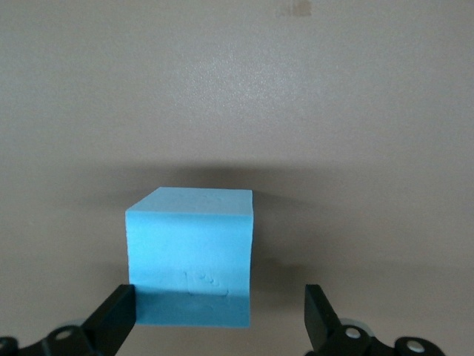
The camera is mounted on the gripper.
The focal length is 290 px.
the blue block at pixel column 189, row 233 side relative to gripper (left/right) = Left.
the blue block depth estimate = 0.131 m.
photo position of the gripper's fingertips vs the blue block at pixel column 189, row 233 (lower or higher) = Lower.
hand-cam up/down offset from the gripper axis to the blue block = Up: 0.041 m.
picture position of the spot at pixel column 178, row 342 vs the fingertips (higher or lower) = Lower.
